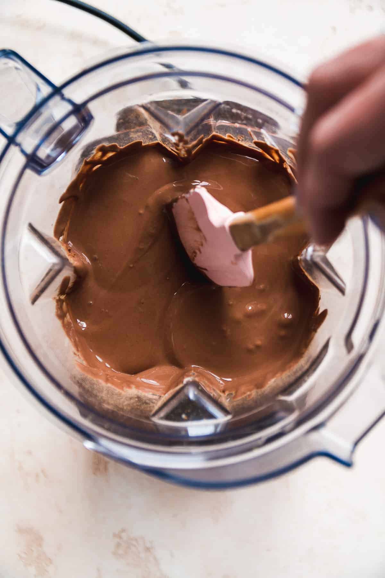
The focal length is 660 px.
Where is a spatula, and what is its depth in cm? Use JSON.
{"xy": [229, 234], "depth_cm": 25.9}
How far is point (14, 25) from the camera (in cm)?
30.2
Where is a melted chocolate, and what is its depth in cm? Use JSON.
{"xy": [163, 286], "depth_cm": 30.1}
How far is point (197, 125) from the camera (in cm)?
29.3
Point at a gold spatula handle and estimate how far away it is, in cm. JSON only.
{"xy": [267, 223], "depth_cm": 22.7}
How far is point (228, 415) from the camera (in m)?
0.288
